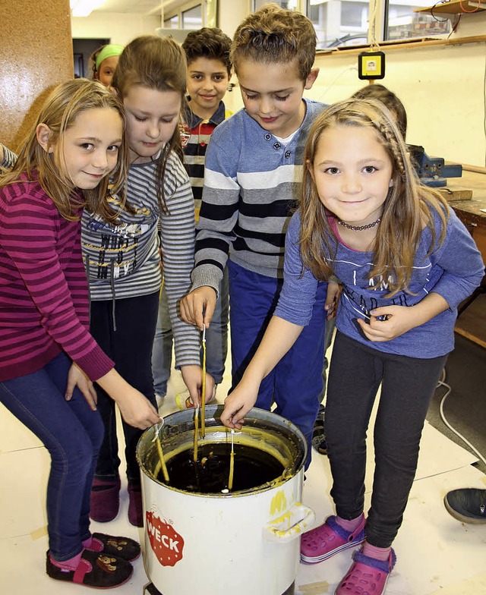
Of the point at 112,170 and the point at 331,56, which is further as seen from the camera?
the point at 331,56

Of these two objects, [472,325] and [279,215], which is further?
[472,325]

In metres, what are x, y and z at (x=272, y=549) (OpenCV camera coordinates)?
(0.05, 0.44, 1.01)

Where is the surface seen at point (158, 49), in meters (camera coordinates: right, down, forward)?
(-0.17, -0.51, 1.19)

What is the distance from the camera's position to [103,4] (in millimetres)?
8023

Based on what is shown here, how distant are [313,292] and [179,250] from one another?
34 centimetres

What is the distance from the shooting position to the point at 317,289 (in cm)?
138

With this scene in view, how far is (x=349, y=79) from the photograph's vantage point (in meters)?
4.39

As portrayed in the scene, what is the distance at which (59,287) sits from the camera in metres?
1.05

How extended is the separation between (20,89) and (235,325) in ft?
4.27

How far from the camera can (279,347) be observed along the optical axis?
1.20 meters

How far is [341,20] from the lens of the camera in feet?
16.0

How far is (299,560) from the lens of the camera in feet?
4.05

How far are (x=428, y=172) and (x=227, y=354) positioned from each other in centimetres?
108

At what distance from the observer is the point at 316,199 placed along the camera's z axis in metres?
1.12

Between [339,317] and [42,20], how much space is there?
1.58m

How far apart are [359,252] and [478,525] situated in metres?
0.85

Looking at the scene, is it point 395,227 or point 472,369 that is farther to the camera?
point 472,369

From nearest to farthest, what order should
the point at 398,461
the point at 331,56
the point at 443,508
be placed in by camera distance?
the point at 398,461 < the point at 443,508 < the point at 331,56

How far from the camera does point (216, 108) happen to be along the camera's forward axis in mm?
1935

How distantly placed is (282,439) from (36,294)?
55 cm

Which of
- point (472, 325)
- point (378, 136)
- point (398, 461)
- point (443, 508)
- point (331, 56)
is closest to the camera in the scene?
point (378, 136)

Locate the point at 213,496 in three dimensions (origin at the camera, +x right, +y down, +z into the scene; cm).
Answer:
(-5, 32, 92)
